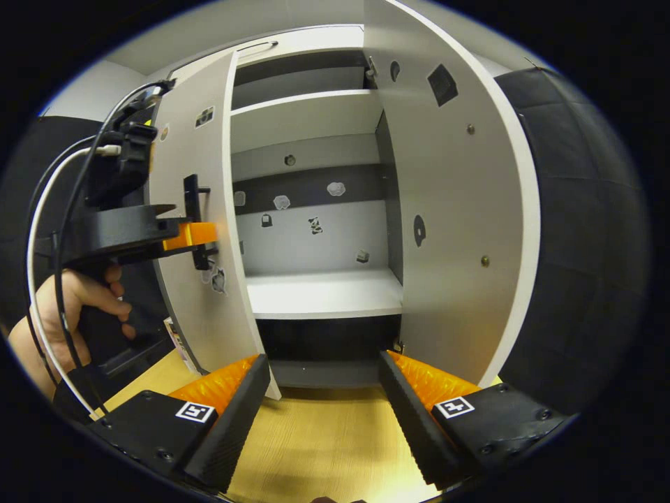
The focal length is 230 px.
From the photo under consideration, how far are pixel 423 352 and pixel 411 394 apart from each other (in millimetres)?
189

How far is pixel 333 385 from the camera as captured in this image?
42.2cm

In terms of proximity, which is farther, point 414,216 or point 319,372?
point 319,372

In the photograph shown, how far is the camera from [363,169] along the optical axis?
59.4 centimetres

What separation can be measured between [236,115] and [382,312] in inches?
21.43

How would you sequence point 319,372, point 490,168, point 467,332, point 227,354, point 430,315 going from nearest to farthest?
point 490,168
point 467,332
point 430,315
point 227,354
point 319,372

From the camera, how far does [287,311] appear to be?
405 mm

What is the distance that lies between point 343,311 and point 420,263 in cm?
18.5

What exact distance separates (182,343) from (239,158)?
0.632 meters

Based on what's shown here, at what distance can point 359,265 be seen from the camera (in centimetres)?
64.9

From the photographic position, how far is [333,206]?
0.621 metres

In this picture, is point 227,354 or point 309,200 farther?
point 309,200

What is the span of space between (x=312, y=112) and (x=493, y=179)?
1.505 ft

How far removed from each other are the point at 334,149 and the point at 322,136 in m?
0.062

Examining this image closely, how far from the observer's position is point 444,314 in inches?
7.61

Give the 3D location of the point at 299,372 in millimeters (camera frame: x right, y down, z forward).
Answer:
(-84, 337, 472)

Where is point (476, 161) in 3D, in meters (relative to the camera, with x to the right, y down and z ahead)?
(0.093, -0.066, 0.113)

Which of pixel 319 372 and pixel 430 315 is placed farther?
pixel 319 372

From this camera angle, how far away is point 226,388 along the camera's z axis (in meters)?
0.088

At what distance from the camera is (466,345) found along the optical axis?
0.139m

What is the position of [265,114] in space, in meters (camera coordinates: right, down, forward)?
(-0.146, -0.345, 0.389)

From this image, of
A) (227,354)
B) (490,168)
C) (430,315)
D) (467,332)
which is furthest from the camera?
(227,354)

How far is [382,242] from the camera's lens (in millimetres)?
631
